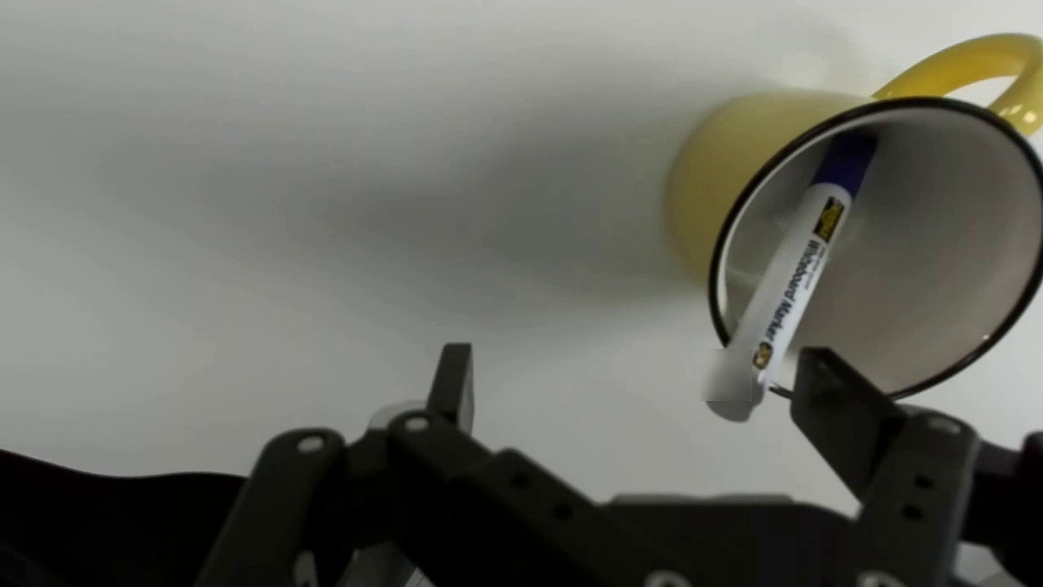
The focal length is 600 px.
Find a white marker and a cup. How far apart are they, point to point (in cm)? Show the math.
White marker: at (766, 331), depth ≈ 17.1 cm
Cup: at (929, 284), depth ≈ 18.7 cm
Difference across the image ≈ 5.9 cm
Depth difference = 18.7 - 17.1 = 1.6 cm
Total distance = √(difference across the image² + depth difference²) = √(5.9² + 1.6²) = 6.1 cm
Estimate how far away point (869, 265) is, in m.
0.21
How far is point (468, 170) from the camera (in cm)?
24.9
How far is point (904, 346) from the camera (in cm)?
18.6
